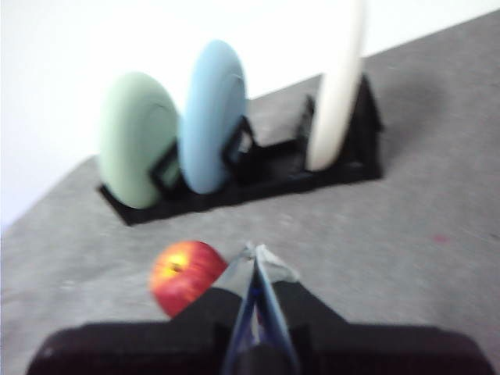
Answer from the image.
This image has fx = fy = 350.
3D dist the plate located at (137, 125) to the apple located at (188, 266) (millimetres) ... 246
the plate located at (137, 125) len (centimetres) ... 18.9
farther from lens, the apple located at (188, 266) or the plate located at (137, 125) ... plate
